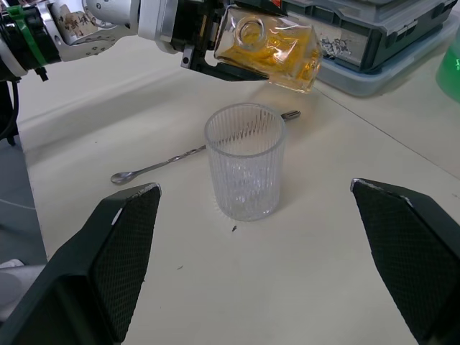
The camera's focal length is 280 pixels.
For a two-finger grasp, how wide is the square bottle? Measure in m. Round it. Around 0.05 m
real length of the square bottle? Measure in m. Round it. Around 0.09 m
